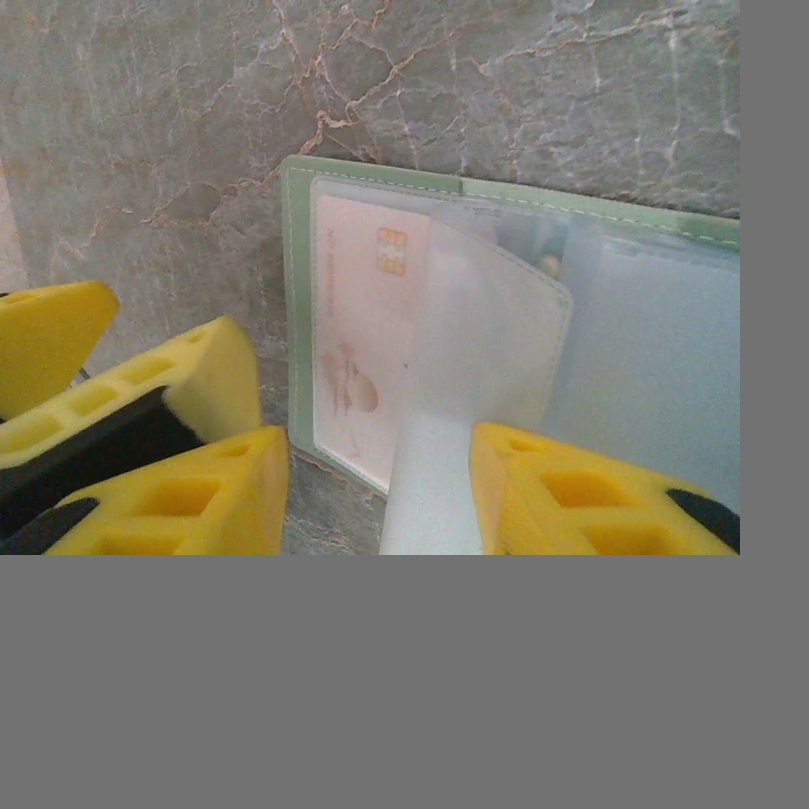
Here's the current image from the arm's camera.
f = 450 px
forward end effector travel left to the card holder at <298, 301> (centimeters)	5.7
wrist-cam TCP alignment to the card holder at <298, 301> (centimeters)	left: 2.5, up: 0.1
